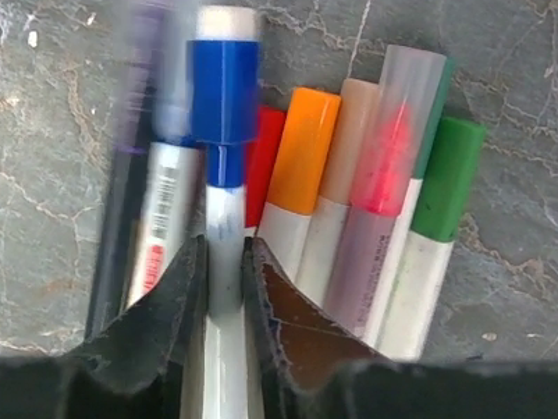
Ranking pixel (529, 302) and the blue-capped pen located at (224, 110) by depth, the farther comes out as pixel (529, 302).
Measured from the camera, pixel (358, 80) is 144 millimeters away.
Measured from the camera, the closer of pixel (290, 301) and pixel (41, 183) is pixel (290, 301).
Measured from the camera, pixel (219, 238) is 137 millimeters away.
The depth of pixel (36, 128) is 152 millimeters.
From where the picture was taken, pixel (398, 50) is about 136 millimeters away.
